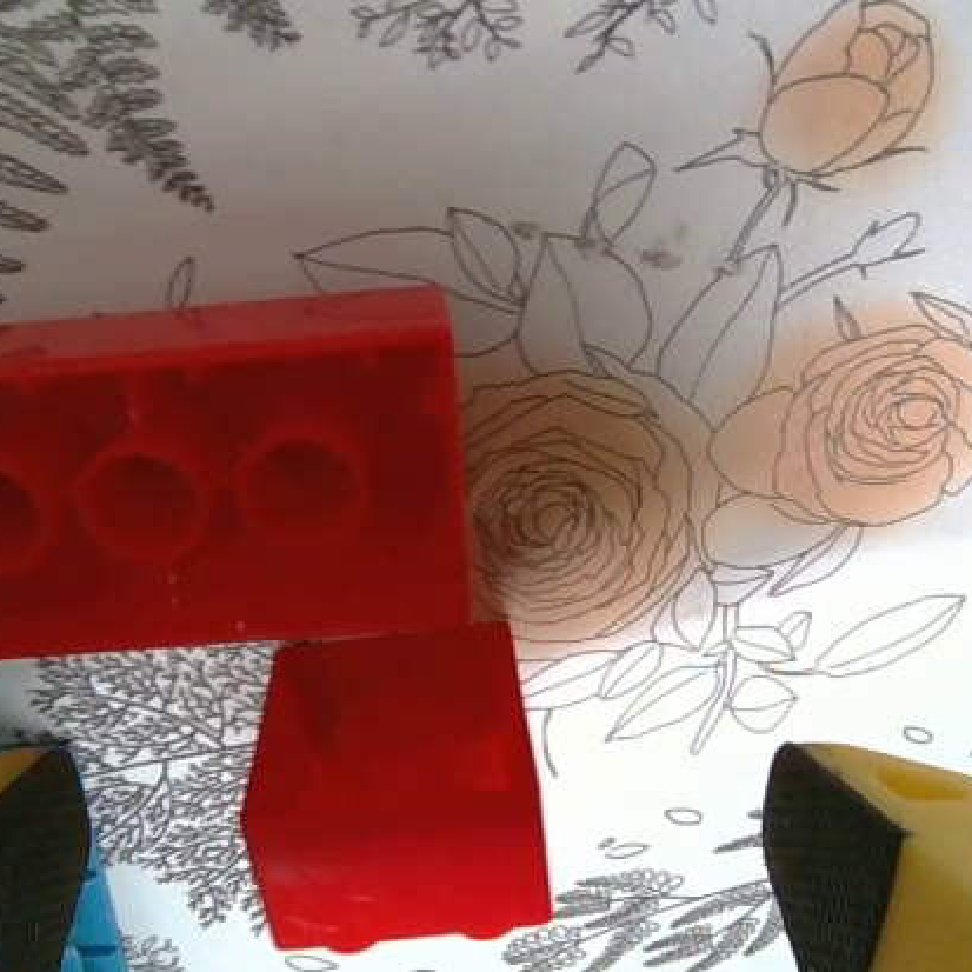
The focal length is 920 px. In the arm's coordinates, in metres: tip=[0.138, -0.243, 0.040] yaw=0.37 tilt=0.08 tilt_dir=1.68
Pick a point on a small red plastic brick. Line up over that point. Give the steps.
Small red plastic brick: at (389, 817)
Going straight down, the gripper lands at: (422, 761)
Offset right in the image ≈ -0.004 m
Offset up in the image ≈ -0.004 m
Image right, in the arm's axes = (cos(yaw), sin(yaw)) = (cos(0.37), sin(0.37)) = (0.932, 0.362)
Image up, in the arm's axes = (-sin(yaw), cos(yaw)) = (-0.362, 0.932)
Move = offset right × image right + offset up × image up = -0.004 × (0.932, 0.362) + (-0.004) × (-0.362, 0.932) = (-0.002, -0.005) m
New position = tip + move = (0.138, -0.243) + (-0.002, -0.005) = (0.136, -0.248) m
Length of the move = √((-0.002)² + (-0.005)²) = 0.005 m
Lined up before the move (within 0.02 m)? 0.005 < 0.02, so yes
